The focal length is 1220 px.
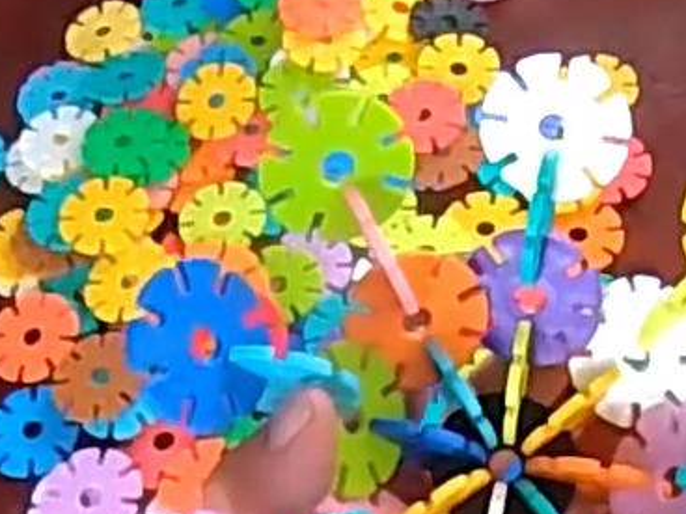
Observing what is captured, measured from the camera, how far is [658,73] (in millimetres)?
459

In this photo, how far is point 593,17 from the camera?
1.568 ft

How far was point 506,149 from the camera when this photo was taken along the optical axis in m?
0.26

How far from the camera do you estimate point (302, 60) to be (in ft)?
1.53

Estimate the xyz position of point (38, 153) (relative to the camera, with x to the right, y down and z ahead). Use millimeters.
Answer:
(-115, -40, 474)

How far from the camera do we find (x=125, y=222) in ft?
1.47

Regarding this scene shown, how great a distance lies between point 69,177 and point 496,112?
9.81 inches

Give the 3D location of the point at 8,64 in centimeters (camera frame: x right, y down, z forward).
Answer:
(-13.5, -7.9, 50.6)

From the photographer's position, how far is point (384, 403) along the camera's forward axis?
10.60 inches

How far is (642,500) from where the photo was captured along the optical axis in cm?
25.7

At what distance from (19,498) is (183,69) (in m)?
0.17

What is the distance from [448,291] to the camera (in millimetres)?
268

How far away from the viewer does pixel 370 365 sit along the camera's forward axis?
0.27m

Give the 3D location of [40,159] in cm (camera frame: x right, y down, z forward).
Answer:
(-11.4, -3.8, 47.3)
